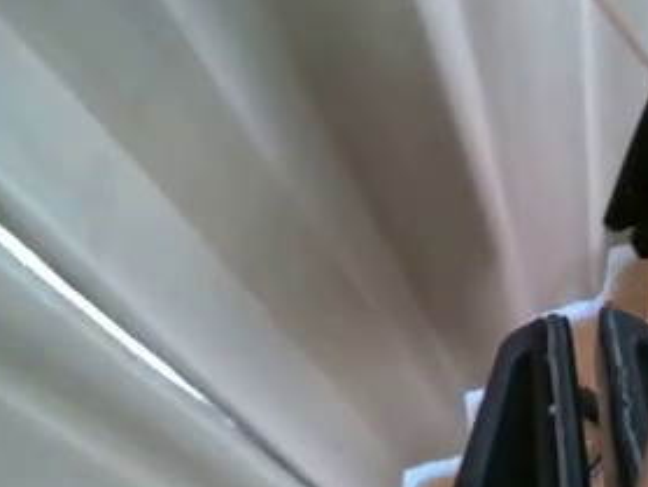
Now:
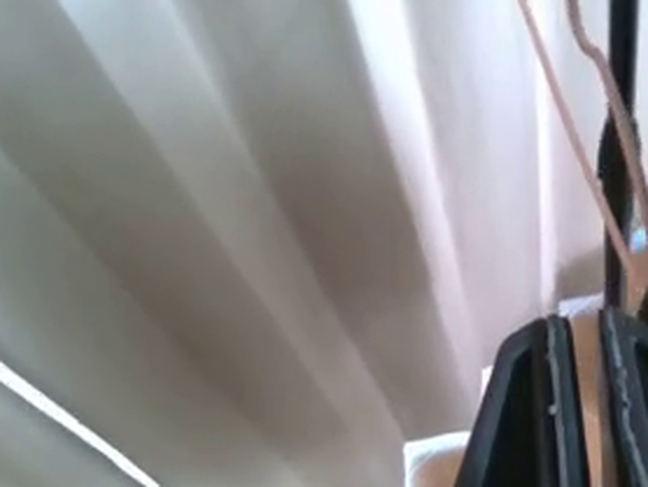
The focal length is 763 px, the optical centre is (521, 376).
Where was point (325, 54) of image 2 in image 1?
[385, 23]
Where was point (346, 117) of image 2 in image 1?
[405, 82]
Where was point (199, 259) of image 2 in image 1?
[277, 225]
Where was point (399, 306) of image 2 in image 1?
[458, 261]
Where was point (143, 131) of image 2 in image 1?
[225, 108]
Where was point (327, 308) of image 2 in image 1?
[392, 266]
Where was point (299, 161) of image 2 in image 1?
[363, 127]
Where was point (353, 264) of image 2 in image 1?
[414, 223]
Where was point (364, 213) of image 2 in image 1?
[424, 173]
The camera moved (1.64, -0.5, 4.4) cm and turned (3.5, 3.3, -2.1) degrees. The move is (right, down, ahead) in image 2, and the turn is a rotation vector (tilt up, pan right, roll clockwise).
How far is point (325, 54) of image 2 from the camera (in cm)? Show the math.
In image 1: (385, 23)
Lens distortion: small
Without the rotation = (385, 23) rotated by (-3.5, -3.3, 2.1) degrees = (355, 69)
Disparity in x = 355 - 325 = 30 px
Pixels from centre = 355 - 521 = -166 px
Depth = (focal length * move right - pixels from centre * move ahead) / disparity = (763 * 1.64 - (-166) * 4.4) / 30 = (1251.32 - (-730.4)) / 30 = 1981.72 / 30 = 66.1 cm
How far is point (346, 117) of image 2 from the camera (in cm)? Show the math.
In image 1: (405, 82)
Lens distortion: small
Without the rotation = (405, 82) rotated by (-3.5, -3.3, 2.1) degrees = (373, 127)
Disparity in x = 373 - 346 = 27 px
Pixels from centre = 373 - 521 = -148 px
Depth = (focal length * move right - pixels from centre * move ahead) / disparity = (763 * 1.64 - (-148) * 4.4) / 27 = (1251.32 - (-651.2)) / 27 = 1902.52 / 27 = 70.5 cm
